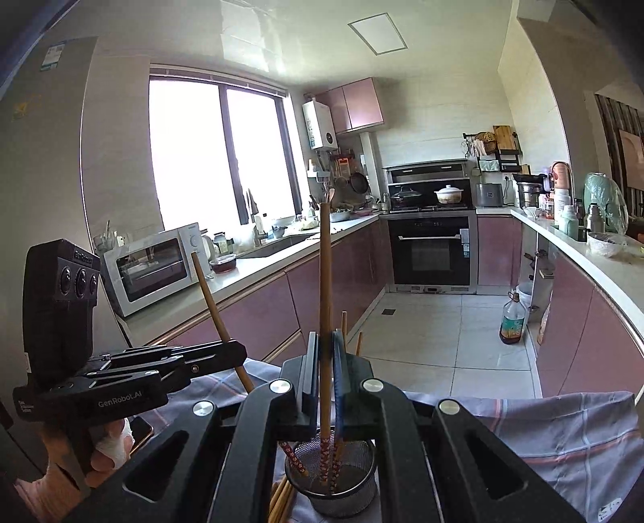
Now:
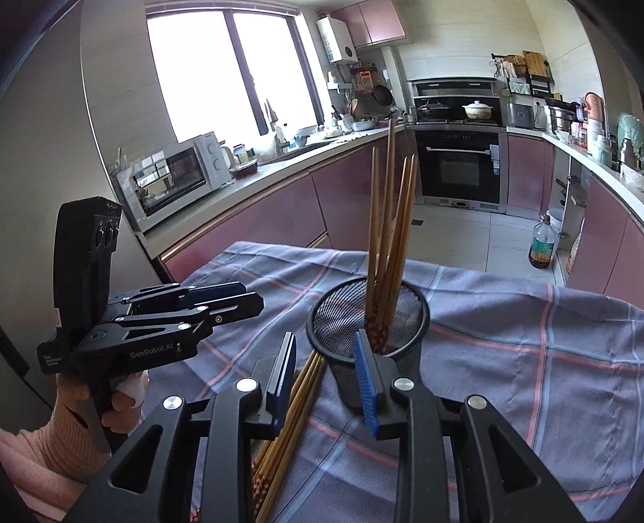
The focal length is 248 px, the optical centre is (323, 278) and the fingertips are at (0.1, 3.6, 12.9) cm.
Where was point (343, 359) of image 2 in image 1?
[310, 492]
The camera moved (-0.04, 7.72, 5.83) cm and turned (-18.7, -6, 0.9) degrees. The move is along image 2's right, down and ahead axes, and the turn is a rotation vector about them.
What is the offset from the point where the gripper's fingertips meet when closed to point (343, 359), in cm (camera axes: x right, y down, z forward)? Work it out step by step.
In image 1: (310, 492)
Lens distortion: too large to triangulate
Depth by eye ~ 14.6 cm
Right of the camera = (x - centre x) * depth / focal length = (343 - 323) * 14.6 / 248 = 1.2 cm
Down from the camera = (y - centre y) * depth / focal length = (359 - 278) * 14.6 / 248 = 4.8 cm
From the fingertips = (right, down, depth) - fingertips = (1.2, 4.8, 14.6) - (0.1, 3.6, 12.9) = (1.1, 1.2, 1.7) cm
Between the fingers? maybe
